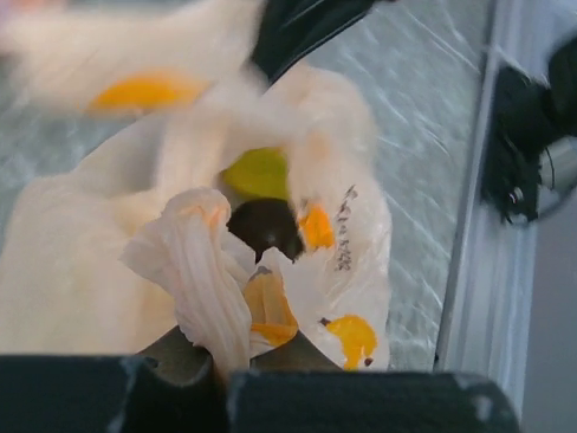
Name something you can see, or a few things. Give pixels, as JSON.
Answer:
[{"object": "dark round toy fruit", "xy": [266, 226]}, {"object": "yellow-green toy fruit", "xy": [259, 173]}]

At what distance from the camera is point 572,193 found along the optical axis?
55.6cm

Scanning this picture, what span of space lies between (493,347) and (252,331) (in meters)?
0.422

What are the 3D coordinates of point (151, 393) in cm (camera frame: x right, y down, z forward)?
(-1.2, 1.6, 4.0)

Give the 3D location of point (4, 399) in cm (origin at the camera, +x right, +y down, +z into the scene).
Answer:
(-2.0, 1.3, 3.1)

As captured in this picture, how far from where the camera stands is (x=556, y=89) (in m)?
0.460

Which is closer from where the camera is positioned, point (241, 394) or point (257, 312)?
point (241, 394)

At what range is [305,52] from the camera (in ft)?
0.776

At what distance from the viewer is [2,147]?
350mm

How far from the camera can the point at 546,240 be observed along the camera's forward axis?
0.519 meters

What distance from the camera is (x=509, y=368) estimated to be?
445 millimetres

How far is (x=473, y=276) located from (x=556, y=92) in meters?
0.195

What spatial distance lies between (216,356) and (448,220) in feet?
1.444

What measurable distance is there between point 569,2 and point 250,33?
2.237ft

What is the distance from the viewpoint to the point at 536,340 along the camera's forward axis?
468mm

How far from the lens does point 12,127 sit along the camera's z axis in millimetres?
357

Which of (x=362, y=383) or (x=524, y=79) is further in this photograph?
(x=524, y=79)

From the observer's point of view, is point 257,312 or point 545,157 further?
point 545,157
